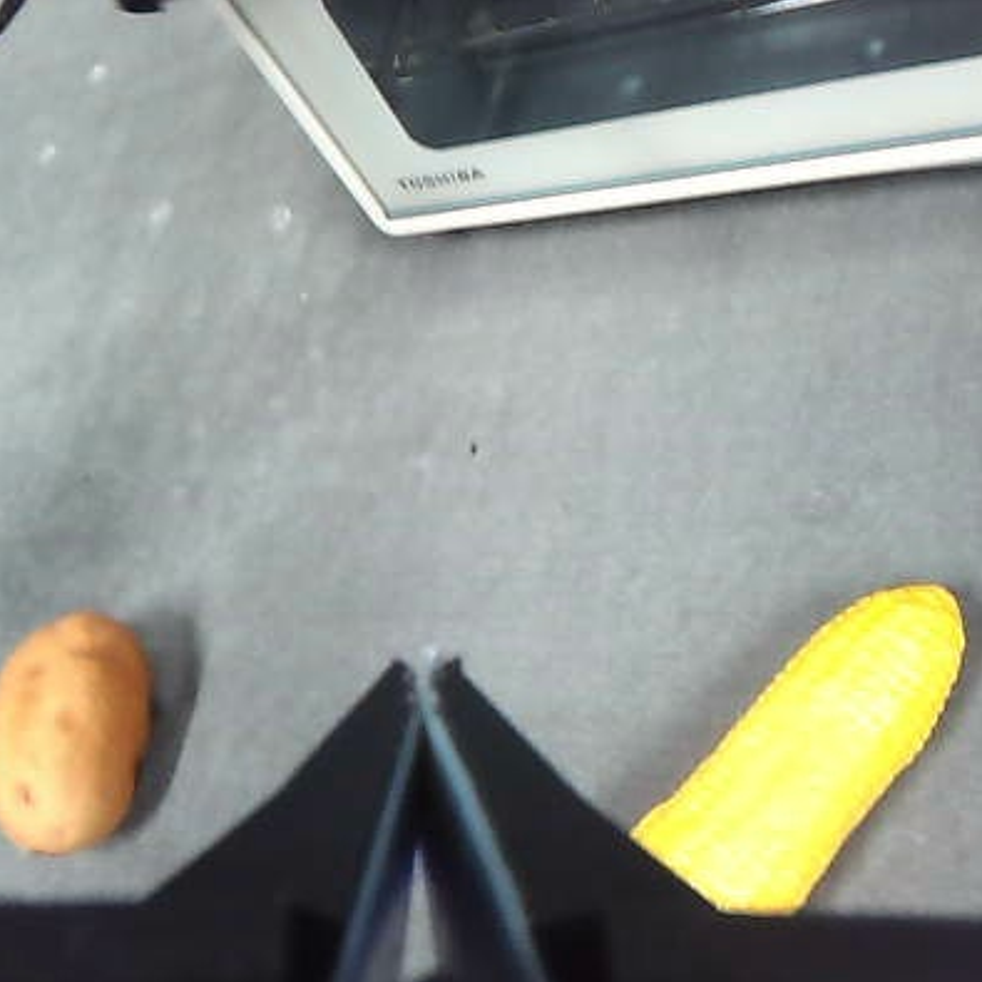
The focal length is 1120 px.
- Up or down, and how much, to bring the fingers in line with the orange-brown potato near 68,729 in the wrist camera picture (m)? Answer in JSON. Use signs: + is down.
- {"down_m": 0.171}
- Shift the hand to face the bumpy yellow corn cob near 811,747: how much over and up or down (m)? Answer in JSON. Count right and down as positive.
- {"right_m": 0.104, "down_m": 0.109}
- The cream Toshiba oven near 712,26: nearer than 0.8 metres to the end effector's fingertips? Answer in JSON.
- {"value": true}
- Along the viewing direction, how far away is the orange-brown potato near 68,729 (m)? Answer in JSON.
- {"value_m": 0.421}
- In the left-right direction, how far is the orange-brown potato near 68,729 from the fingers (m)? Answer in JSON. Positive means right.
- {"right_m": -0.135}
